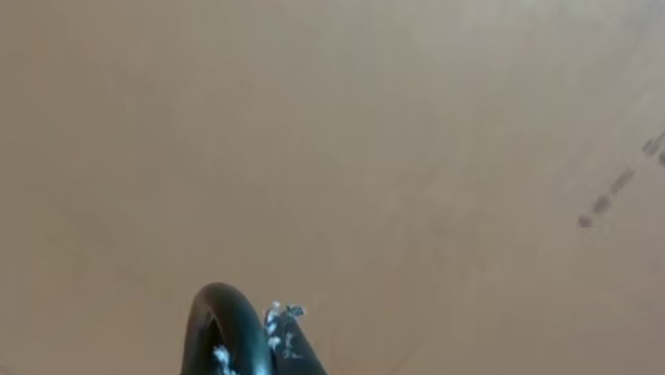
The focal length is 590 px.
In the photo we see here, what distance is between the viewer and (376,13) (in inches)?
23.07

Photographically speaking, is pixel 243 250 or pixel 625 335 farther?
pixel 625 335

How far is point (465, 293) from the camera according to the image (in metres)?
0.707

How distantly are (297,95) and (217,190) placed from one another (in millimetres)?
133

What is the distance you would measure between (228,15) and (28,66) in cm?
20.9

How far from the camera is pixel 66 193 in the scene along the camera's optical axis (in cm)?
60.8

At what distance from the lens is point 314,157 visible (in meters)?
0.629

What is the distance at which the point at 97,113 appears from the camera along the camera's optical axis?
58.3 centimetres

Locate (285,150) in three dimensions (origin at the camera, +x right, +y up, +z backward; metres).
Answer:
(-0.051, 0.040, -0.622)

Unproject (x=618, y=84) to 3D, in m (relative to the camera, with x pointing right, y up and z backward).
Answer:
(0.295, 0.109, -0.645)

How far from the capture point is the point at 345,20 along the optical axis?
0.584 metres

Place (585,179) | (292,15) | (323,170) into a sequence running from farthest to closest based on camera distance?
(585,179), (323,170), (292,15)

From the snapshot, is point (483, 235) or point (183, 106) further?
point (483, 235)

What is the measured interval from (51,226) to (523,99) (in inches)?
20.48

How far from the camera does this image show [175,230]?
0.637 meters

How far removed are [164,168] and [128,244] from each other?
99 millimetres

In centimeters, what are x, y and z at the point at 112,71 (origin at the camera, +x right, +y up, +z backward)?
(-22.3, 11.6, -57.0)

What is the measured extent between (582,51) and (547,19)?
0.170 feet

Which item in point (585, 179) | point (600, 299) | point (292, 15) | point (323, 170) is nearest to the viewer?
point (292, 15)

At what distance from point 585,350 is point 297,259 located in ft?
1.192

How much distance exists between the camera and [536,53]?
0.622 m

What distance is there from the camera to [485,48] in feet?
2.012

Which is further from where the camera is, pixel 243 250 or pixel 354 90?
pixel 243 250
